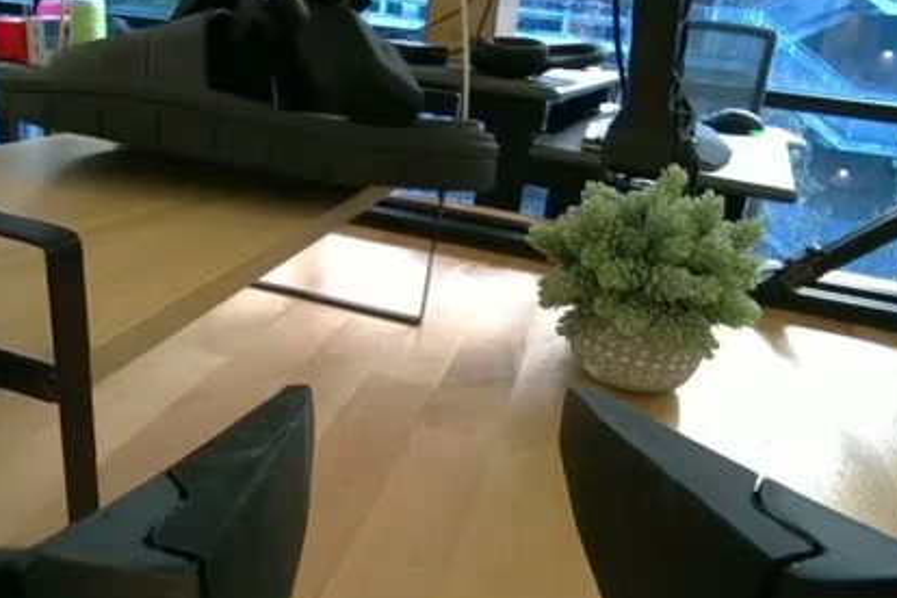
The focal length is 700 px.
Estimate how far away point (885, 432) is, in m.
0.477
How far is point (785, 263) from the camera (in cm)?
66.9
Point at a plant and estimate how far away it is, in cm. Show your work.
Pixel: (655, 274)
Endpoints: (529, 238), (758, 270)
Span in pixels = sqrt((758 - 529)^2 + (270 - 238)^2) = 231 px
True span: about 14.9 cm
Distance from the camera = focal length * true span / span in pixels = 700 * 14.9 / 231 = 45.2 cm
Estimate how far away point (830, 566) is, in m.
0.057
